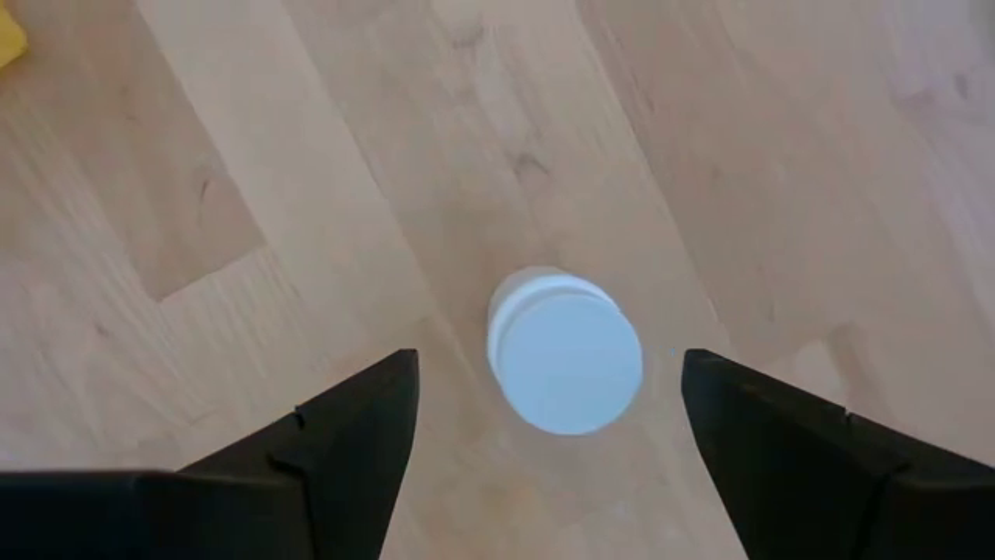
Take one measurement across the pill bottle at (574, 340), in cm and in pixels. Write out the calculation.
Real size ≈ 3.4 cm
Edges: (497, 385), (624, 312)
Size in the image = sqrt((624 - 497)^2 + (385 - 312)^2) = 146 px
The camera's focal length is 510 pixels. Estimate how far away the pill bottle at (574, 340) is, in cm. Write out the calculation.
Distance = focal length * real size / size in the image = 510 * 3.4 / 146 = 11.9 cm
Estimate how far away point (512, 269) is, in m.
0.188
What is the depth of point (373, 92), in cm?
18.1
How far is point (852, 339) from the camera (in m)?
0.194
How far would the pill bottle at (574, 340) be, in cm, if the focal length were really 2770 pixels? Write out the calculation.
Distance = focal length * real size / size in the image = 2770 * 3.4 / 146 = 64.5 cm
